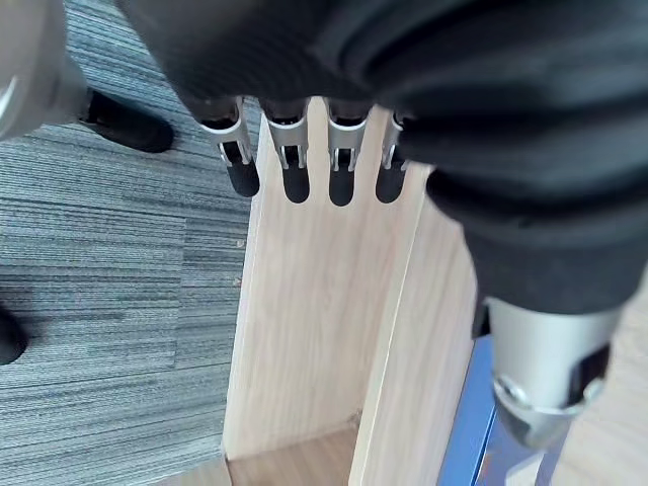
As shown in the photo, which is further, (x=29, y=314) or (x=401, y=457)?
(x=29, y=314)

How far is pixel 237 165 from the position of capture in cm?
14.6

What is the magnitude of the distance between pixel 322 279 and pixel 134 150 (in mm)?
416

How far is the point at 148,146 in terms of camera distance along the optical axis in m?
0.50

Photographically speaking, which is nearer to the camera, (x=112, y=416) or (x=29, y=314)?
(x=29, y=314)

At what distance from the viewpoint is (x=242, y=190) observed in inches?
6.47

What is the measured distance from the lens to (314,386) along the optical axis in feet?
2.38

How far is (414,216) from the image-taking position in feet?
0.81

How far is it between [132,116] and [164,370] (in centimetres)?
46.5

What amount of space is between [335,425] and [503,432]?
1.816 feet

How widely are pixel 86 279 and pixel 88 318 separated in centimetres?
6.9

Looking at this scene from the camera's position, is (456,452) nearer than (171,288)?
Yes

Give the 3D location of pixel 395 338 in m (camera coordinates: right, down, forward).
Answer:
(0.053, 0.073, 0.263)

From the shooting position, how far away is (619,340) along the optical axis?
0.39 meters

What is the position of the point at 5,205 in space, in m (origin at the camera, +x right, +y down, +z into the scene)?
(-0.486, -0.072, 0.449)

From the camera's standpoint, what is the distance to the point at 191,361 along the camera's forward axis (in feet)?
2.09

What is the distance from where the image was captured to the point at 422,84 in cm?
4.9

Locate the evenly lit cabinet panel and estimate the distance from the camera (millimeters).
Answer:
(314, 334), 692 millimeters
